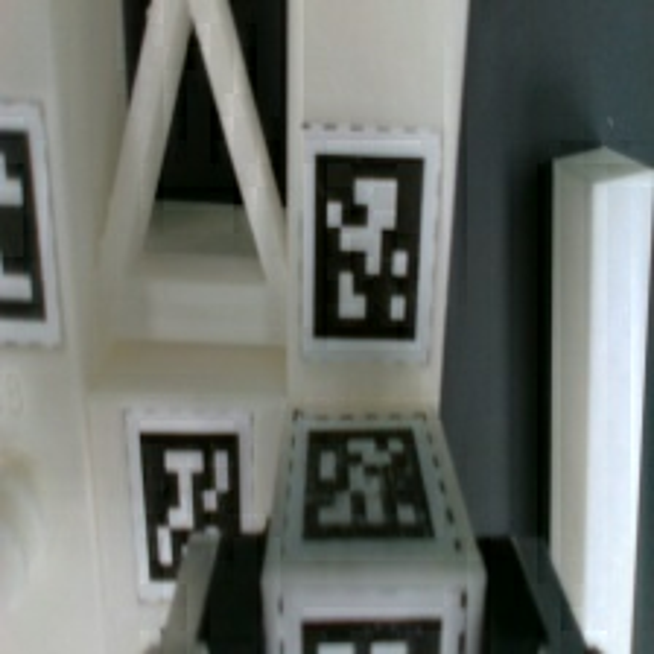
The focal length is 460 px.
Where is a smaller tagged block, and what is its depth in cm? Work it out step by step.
Position in the image: (191, 474)
Edges: (135, 506), (252, 497)
Size in pixels = sqrt((252 - 135)^2 + (506 - 497)^2) = 117 px
Actual size: about 2.5 cm
Depth = focal length * actual size / size in pixels = 460 * 2.5 / 117 = 9.8 cm
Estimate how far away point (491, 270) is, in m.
0.19
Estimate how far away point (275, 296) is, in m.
0.10
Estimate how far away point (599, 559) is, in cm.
18.4
